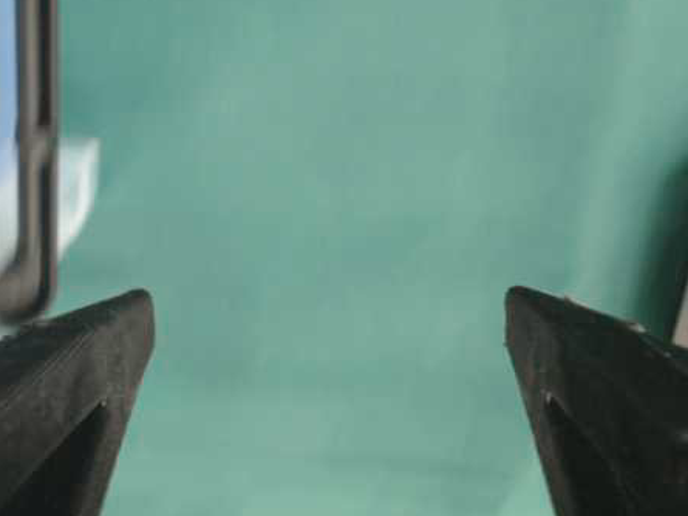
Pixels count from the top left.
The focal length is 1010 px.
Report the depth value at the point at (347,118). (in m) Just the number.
0.328
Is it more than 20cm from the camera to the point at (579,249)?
yep
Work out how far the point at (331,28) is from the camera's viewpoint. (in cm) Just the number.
31.6
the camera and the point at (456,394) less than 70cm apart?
yep
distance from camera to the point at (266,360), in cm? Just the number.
36.5
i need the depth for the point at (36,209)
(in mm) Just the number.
237
